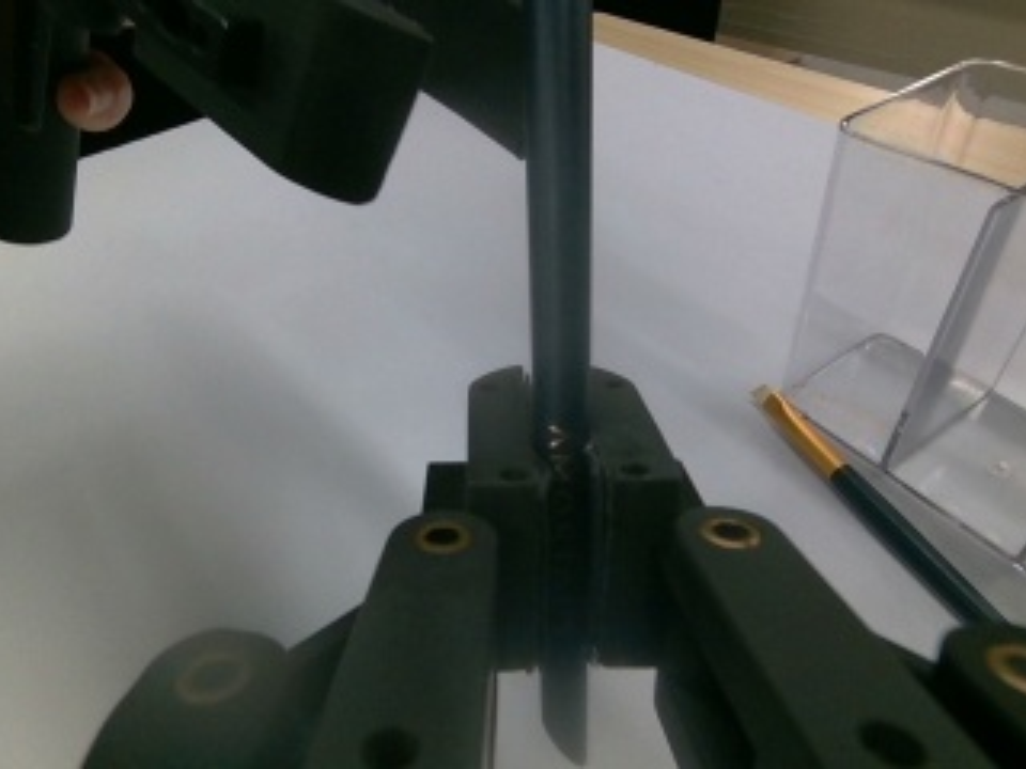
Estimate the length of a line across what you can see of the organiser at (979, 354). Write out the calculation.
Actual size ≈ 13.2 cm
Edges: (976, 62), (976, 536)
Size in pixels = 536 - 62 = 474 px
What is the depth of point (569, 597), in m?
0.087
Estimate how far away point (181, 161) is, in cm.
45.6
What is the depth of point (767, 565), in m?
0.065
